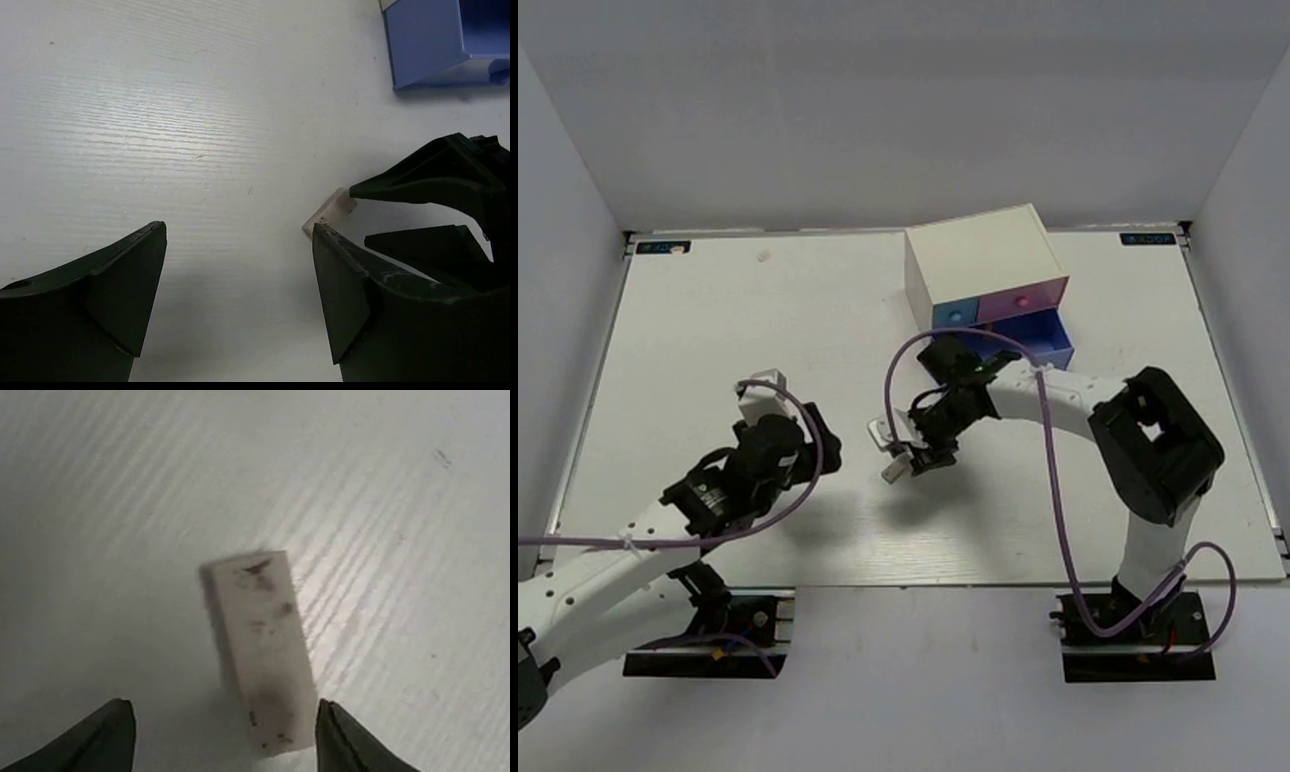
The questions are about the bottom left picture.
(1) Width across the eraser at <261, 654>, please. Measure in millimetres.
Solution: Close to 25 millimetres.
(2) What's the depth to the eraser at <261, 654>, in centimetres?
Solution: It's 16.7 centimetres away.
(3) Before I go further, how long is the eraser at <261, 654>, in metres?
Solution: Roughly 0.055 metres.
